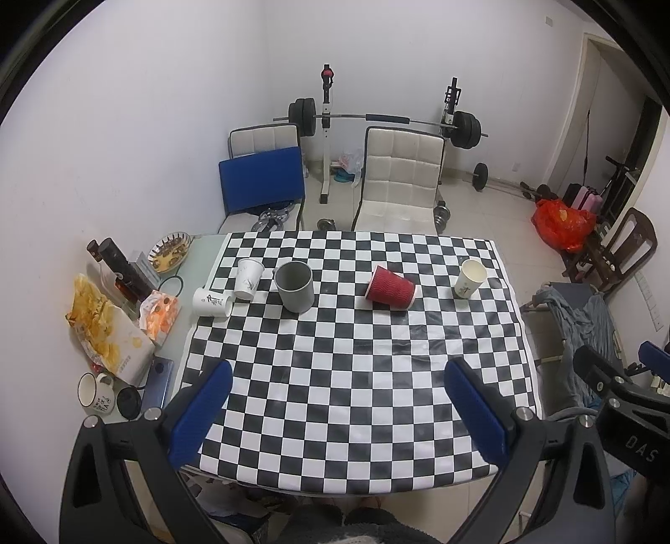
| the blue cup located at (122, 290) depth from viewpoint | not in the image |
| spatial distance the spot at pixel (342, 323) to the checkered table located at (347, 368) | 12cm |
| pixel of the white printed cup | (212, 303) |
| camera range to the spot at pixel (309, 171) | 246cm |
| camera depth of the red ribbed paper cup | 59cm |
